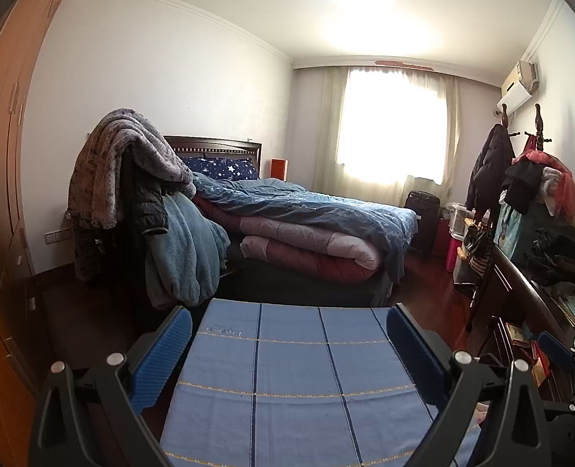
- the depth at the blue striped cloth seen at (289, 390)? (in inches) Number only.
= 15.2
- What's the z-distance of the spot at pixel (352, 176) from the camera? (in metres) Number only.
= 3.302
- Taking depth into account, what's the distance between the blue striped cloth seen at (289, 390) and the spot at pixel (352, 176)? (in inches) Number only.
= 128.0
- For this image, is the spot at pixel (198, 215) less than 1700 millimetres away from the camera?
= Yes
